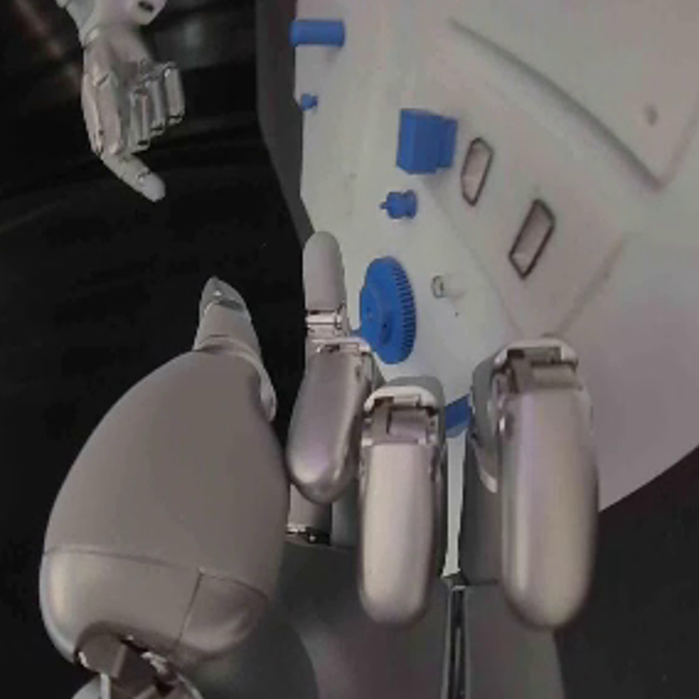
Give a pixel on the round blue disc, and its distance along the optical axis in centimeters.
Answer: column 395, row 301, 19 centimetres
